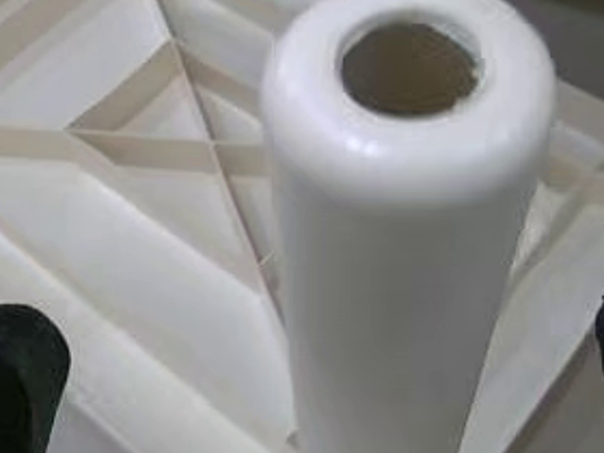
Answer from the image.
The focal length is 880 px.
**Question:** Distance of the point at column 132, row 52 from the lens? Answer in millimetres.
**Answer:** The point at column 132, row 52 sits about 641 mm away.

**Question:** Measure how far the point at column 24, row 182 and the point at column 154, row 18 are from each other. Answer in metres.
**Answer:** Best guess: 0.166 m.

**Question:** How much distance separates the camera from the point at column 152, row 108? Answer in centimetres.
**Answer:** Roughly 61.1 cm from the viewpoint.

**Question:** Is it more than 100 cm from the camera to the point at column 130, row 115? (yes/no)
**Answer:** No

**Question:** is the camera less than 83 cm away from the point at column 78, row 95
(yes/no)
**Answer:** Yes

